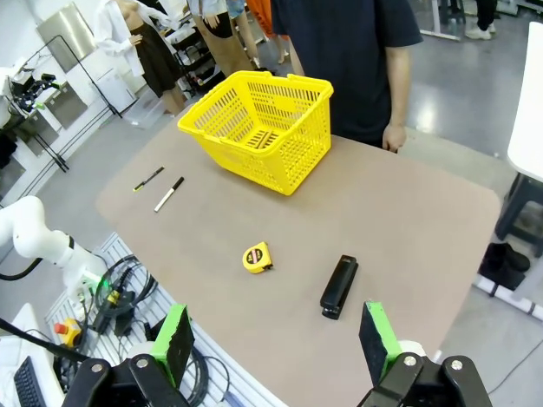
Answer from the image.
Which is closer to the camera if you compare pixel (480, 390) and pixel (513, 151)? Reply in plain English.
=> Looks like pixel (480, 390).
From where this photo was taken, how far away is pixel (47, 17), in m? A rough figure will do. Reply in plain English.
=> 2.7 metres from the camera.
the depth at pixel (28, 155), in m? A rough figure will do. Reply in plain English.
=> 3.2 metres from the camera.
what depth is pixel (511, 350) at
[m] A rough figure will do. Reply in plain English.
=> Roughly 1.0 metres.
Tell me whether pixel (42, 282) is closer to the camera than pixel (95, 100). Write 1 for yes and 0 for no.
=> 1
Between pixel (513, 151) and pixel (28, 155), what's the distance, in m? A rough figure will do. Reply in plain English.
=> Close to 4.6 metres.
